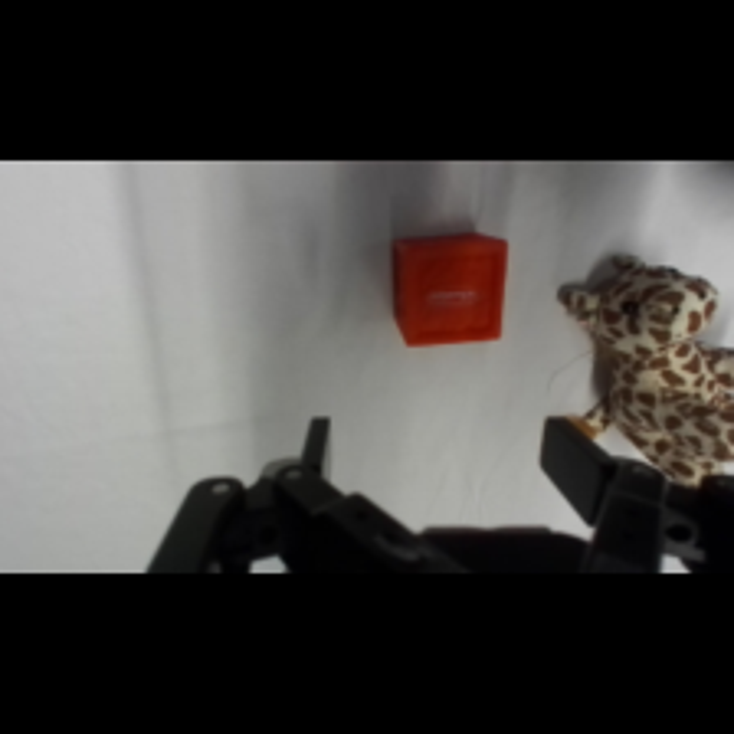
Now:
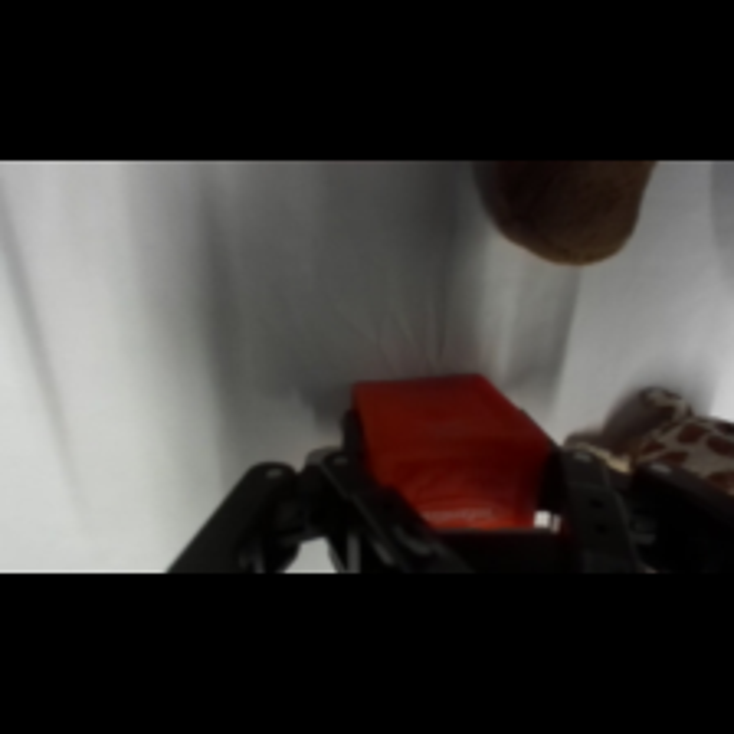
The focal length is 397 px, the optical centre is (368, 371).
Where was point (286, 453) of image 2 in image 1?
[378, 282]
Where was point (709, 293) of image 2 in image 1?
[661, 187]
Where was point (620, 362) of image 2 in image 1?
[599, 233]
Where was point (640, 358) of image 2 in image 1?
[613, 231]
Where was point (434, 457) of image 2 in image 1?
[478, 248]
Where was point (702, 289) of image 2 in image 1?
[656, 184]
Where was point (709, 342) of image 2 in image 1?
[660, 223]
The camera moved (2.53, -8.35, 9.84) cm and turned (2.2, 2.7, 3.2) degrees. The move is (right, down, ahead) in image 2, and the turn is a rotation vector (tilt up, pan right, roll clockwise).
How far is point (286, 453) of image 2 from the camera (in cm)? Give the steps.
In image 1: (378, 282)
Lens distortion: small
With the camera's turn undone = (378, 282) rotated by (-2.2, -2.7, -3.2) degrees = (355, 298)
Parallax in y = 298 - 453 = -155 px
Pixels from centre = 298 - 371 = -73 px
Depth = (focal length × move down - pixels from centre × move ahead) / parallax = (397 × (-8.35) - (-73) × 9.84) / (-155) = (-3314.95 - (-718.32)) / (-155) = -2596.63 / (-155) = 16.8 cm
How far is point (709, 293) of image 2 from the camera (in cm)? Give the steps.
In image 1: (661, 187)
Lens distortion: small
With the camera's turn undone = (661, 187) rotated by (-2.2, -2.7, -3.2) degrees = (619, 196)
Parallax in y = 196 - 293 = -97 px
Pixels from centre = 196 - 371 = -175 px
Depth = (focal length × move down - pixels from centre × move ahead) / parallax = (397 × (-8.35) - (-175) × 9.84) / (-97) = (-3314.95 - (-1722)) / (-97) = -1592.95 / (-97) = 16.4 cm
